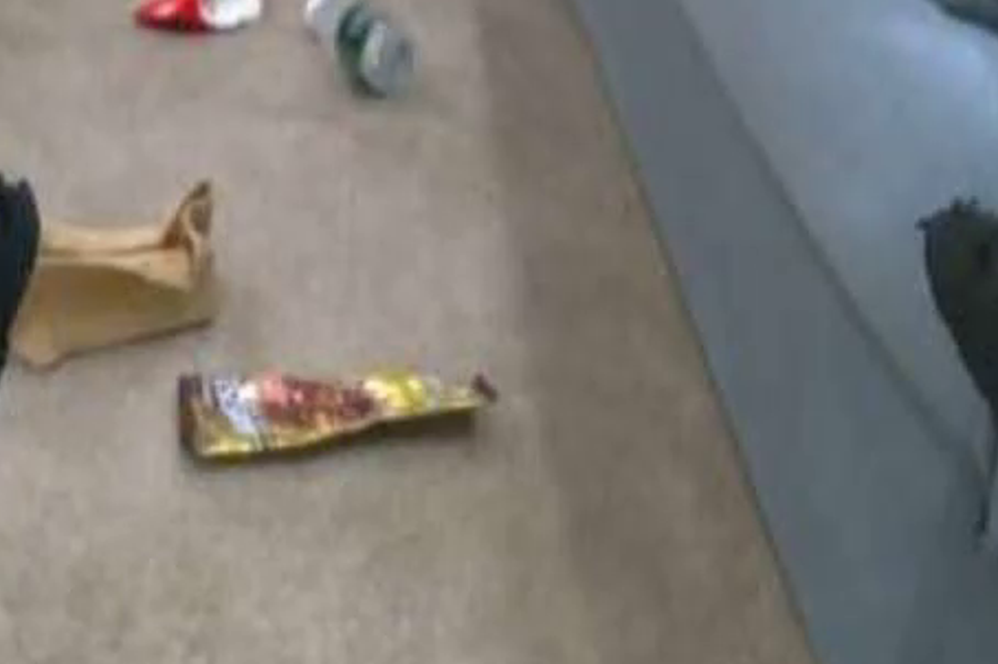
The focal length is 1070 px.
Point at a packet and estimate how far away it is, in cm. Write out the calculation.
Location: (328, 410)
Edge pixels: (179, 418), (469, 418)
Apparent size = 469 - 179 = 290 px
Physical size ≈ 20.6 cm
Depth = focal length · physical size / apparent size = 1070 · 20.6 / 290 = 76.0 cm
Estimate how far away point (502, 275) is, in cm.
90.9
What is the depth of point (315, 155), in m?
1.032
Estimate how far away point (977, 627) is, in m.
0.511
